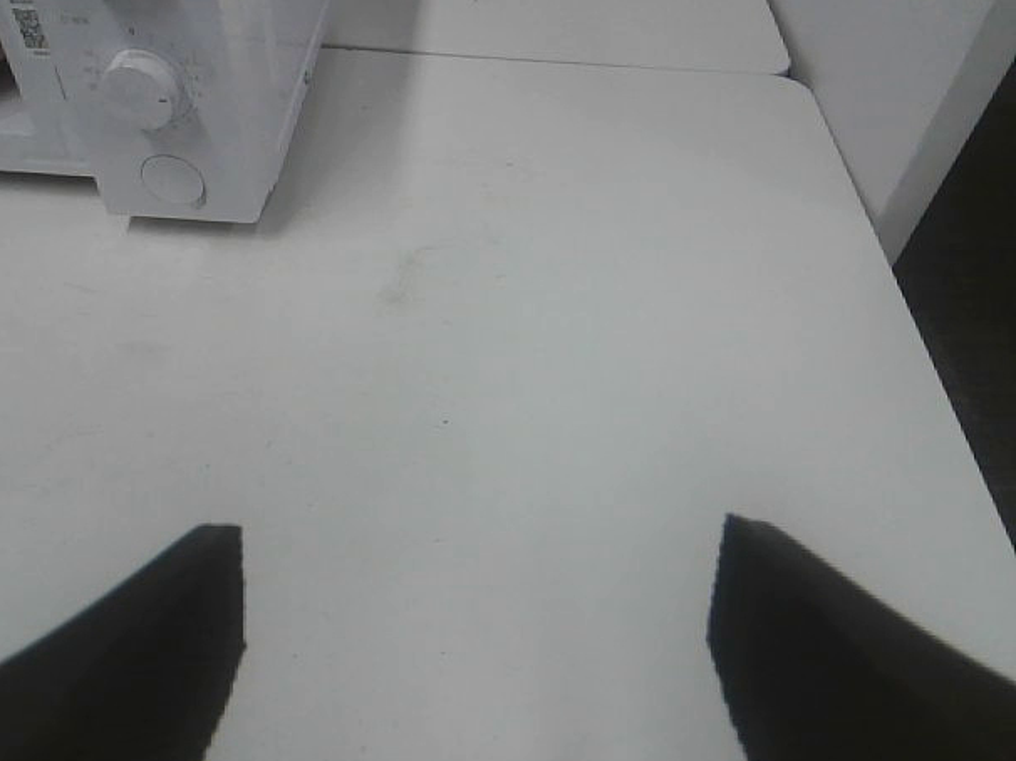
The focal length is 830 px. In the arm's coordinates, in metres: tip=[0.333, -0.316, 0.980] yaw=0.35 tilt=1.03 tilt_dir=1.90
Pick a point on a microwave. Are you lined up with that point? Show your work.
Microwave: pixel (161, 96)
Going straight down, the gripper lands: below the image
Offset right in the image ≈ -0.151 m
Offset up in the image ≈ 0.327 m
Image right, in the arm's axes = (cos(yaw), sin(yaw)) = (cos(0.35), sin(0.35)) = (0.939, 0.343)
Image up, in the arm's axes = (-sin(yaw), cos(yaw)) = (-0.343, 0.939)
Move = offset right · image right + offset up · image up = -0.151 · (0.939, 0.343) + 0.327 · (-0.343, 0.939) = (-0.254, 0.255) m
New position = tip + move = (0.333, -0.316) + (-0.254, 0.255) = (0.079, -0.061) m
Length of the move = √((-0.254)² + 0.255²) = 0.360 m
Lined up (within 0.02 m)? 0.360 ≥ 0.02, so no
